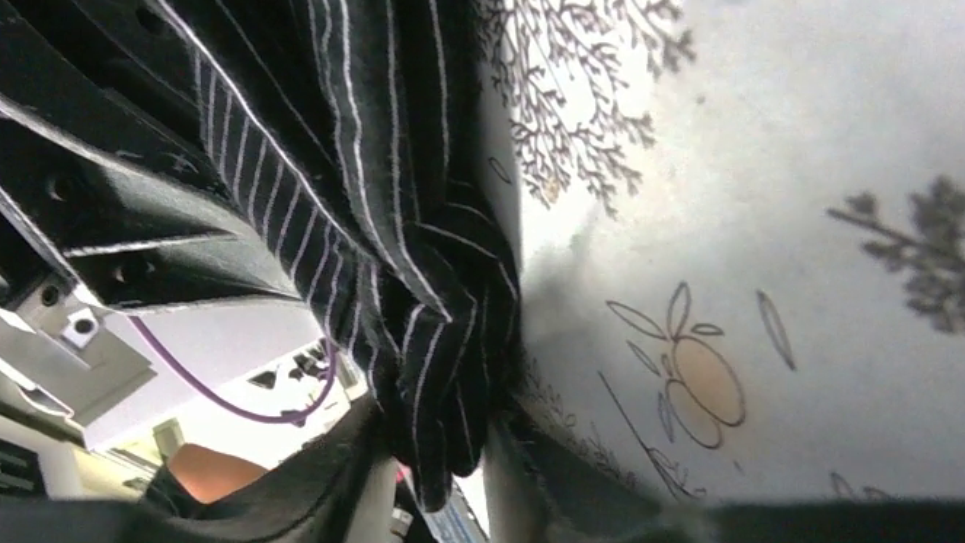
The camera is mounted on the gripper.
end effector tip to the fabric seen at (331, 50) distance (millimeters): 88
